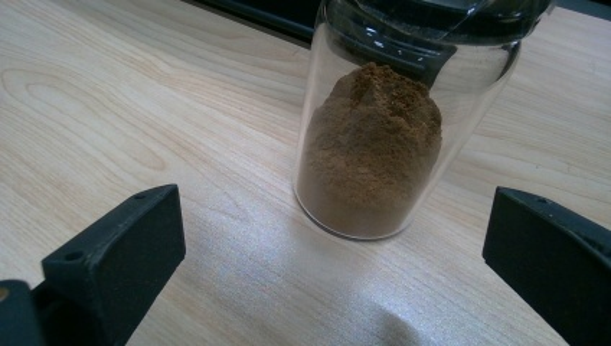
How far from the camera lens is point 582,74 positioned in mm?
394

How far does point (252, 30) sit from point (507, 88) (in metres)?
0.293

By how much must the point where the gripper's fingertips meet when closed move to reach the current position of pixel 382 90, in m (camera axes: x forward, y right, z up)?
(0.005, 0.020, 0.038)

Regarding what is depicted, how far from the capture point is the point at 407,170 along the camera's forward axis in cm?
14.3

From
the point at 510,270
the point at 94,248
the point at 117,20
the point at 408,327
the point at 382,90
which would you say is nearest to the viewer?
the point at 94,248

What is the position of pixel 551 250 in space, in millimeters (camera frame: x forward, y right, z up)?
(71, 57, -18)

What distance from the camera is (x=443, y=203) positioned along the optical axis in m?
0.220

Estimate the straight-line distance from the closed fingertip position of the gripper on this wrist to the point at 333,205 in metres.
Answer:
0.063

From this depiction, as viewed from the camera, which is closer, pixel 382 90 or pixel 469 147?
pixel 382 90

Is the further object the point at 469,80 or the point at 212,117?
the point at 212,117

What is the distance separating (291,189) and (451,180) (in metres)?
0.123

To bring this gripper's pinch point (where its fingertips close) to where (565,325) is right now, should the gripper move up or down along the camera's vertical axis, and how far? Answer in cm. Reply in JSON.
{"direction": "down", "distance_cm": 2.7}

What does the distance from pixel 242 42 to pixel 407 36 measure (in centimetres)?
27.6

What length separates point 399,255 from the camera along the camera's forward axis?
0.189 metres

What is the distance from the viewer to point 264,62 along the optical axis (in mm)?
315

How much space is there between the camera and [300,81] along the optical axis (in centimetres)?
30.1

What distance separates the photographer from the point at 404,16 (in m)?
0.093

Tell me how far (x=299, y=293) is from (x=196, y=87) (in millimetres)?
199

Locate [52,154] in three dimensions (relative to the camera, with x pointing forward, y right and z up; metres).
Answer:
(0.207, -0.168, 0.012)

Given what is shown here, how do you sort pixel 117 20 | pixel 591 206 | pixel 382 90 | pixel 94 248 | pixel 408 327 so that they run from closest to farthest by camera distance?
pixel 94 248
pixel 382 90
pixel 408 327
pixel 591 206
pixel 117 20

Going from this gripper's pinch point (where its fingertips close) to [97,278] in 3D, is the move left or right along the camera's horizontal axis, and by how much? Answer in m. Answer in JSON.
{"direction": "left", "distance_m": 0.048}

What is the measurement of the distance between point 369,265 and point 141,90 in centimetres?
22.9

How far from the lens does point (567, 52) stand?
435 mm

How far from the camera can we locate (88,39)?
0.304m

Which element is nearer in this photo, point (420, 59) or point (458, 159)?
point (420, 59)

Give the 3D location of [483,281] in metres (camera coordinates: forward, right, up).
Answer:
(0.184, 0.105, -0.064)

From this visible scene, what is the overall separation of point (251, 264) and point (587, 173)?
0.288m
